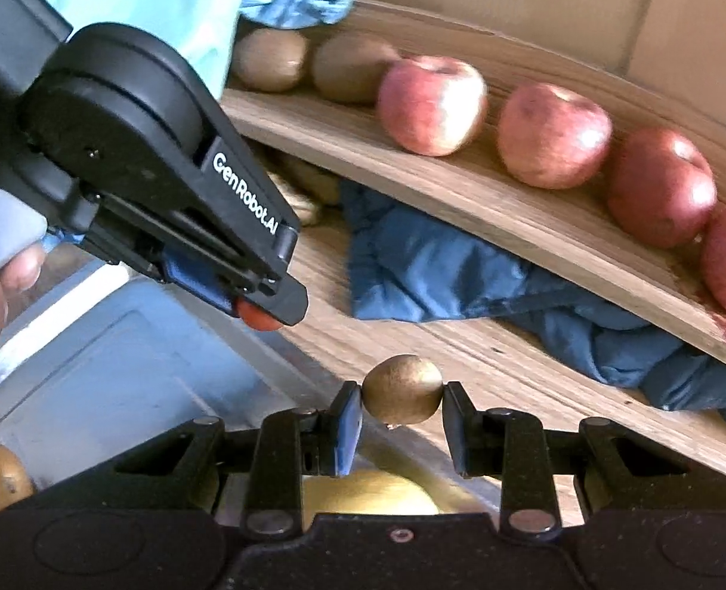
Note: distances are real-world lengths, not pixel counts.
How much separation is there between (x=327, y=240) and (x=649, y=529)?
22.5cm

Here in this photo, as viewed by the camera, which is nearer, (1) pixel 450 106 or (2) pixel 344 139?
(1) pixel 450 106

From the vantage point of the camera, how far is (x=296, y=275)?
237 millimetres

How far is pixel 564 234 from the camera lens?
0.563 ft

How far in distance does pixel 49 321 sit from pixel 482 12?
0.302m

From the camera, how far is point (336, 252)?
247mm

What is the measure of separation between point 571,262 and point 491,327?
0.065 m

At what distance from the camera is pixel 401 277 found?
201mm

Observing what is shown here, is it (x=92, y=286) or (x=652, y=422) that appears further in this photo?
(x=92, y=286)

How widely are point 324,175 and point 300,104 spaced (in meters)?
0.044

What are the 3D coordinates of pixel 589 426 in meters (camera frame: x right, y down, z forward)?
(0.048, 0.029, 0.083)

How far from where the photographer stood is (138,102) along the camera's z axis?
79 millimetres

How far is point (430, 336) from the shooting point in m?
0.212

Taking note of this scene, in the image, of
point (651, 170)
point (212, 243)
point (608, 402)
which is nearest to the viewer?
point (212, 243)

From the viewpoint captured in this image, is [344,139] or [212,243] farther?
[344,139]

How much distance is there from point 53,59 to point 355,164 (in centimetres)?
14.3

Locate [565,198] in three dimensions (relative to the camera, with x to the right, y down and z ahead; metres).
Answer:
(0.095, -0.046, 0.189)

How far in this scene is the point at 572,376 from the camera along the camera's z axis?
7.74 inches

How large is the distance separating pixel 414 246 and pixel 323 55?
0.122m

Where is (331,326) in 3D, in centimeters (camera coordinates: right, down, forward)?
(-1.5, 1.5, 21.6)

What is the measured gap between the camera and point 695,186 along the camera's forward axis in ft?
0.477

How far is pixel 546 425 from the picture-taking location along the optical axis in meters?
0.181

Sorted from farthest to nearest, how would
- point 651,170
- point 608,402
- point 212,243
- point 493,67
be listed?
point 493,67 > point 608,402 > point 651,170 > point 212,243
